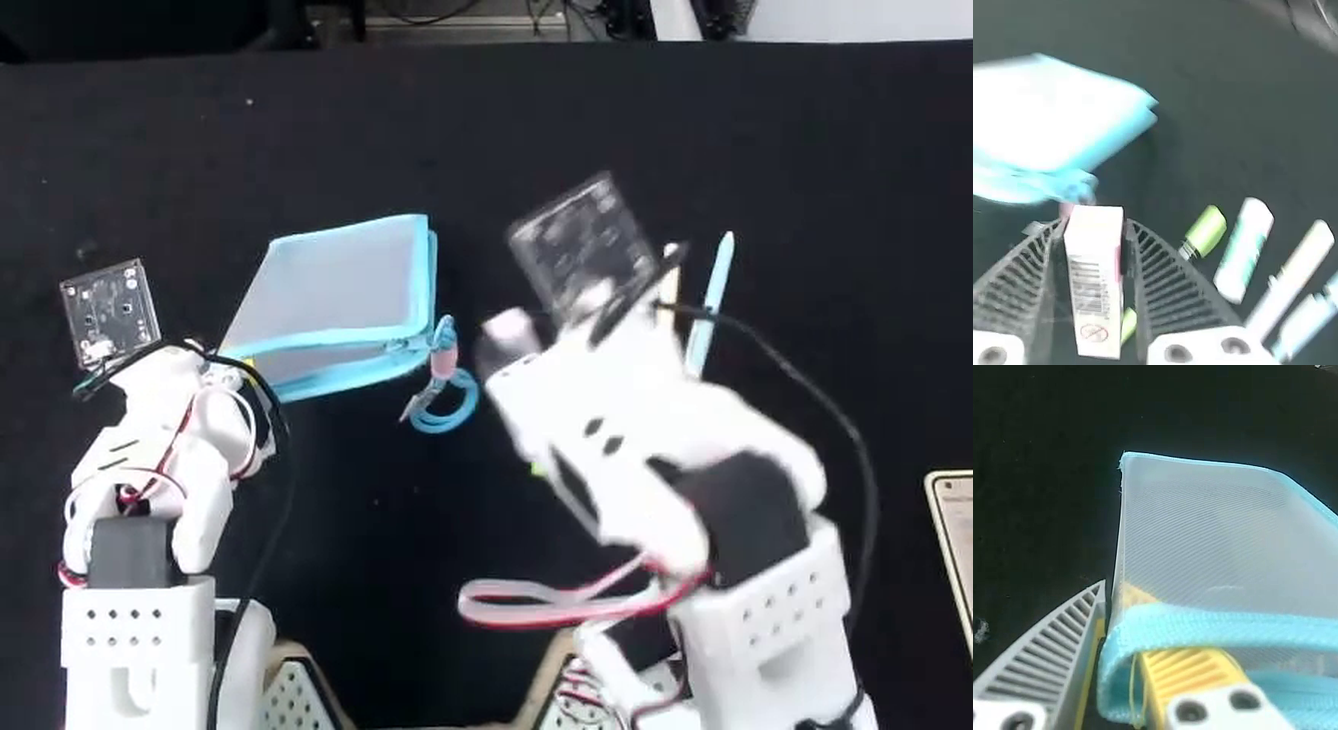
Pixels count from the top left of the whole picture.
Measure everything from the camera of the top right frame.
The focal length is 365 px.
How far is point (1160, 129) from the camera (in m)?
0.358
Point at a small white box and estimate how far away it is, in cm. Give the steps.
Location: (1095, 280)
Edges: (1069, 283), (1122, 283)
Span in pixels = 1122 - 1069 = 53 px
True span: about 1.8 cm
Depth = focal length * true span / span in pixels = 365 * 1.8 / 53 = 12.4 cm
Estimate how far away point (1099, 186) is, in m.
0.331
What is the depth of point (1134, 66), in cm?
38.4
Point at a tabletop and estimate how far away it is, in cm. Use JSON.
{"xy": [984, 43], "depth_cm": 37.9}
